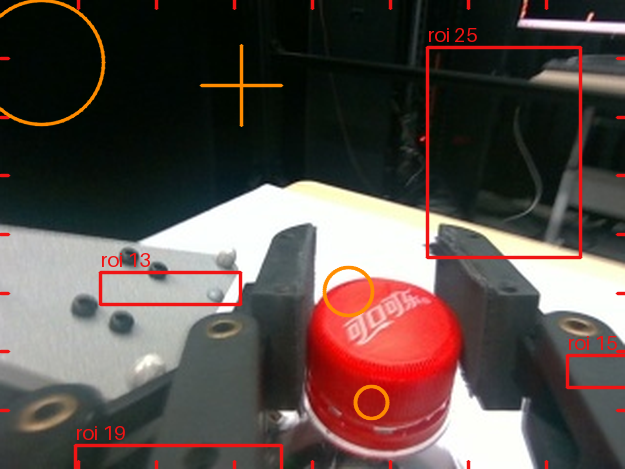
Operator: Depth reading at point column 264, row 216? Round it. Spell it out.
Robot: Twenty-two inches.
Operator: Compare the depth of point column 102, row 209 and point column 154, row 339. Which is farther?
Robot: Point column 102, row 209.
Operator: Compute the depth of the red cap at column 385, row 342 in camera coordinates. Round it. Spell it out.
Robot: Four inches.
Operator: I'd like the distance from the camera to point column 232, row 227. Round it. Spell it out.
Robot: Twenty-one inches.
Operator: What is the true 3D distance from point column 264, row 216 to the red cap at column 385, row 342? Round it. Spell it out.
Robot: Nineteen inches.
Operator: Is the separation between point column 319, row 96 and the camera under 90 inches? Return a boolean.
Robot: True
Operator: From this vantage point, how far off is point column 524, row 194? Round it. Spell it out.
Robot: Seventy-seven inches.
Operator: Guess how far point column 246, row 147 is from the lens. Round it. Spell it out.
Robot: Sixty inches.
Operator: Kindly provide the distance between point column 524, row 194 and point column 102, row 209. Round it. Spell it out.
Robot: Sixty-nine inches.
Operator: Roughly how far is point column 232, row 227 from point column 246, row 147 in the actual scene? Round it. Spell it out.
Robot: Forty-one inches.
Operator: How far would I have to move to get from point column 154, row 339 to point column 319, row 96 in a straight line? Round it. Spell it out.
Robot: Fifty-eight inches.
